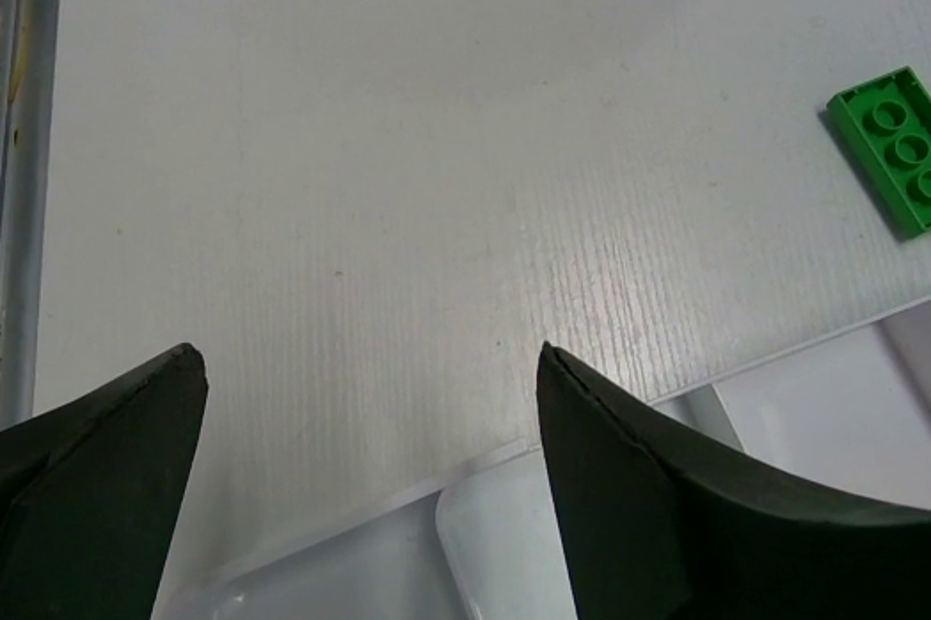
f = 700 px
Left or right of the gripper: the green brick?
Answer:
right
find the forward offset of the green brick from the fingertips along the tool axis
Answer:
138 mm
